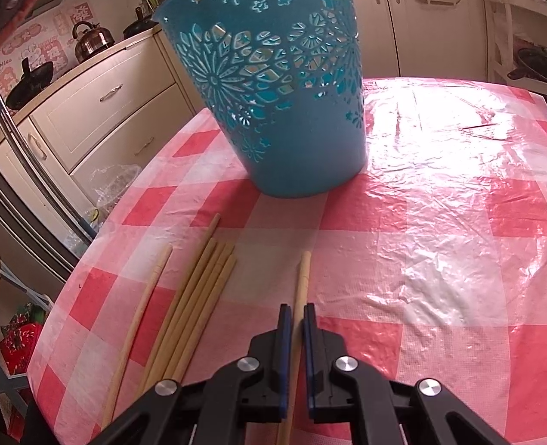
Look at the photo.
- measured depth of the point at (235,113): 15 cm
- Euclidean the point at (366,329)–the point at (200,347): 9 cm
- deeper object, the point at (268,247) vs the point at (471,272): the point at (268,247)
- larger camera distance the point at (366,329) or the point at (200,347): the point at (200,347)
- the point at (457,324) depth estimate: 9 cm
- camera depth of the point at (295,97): 13 cm
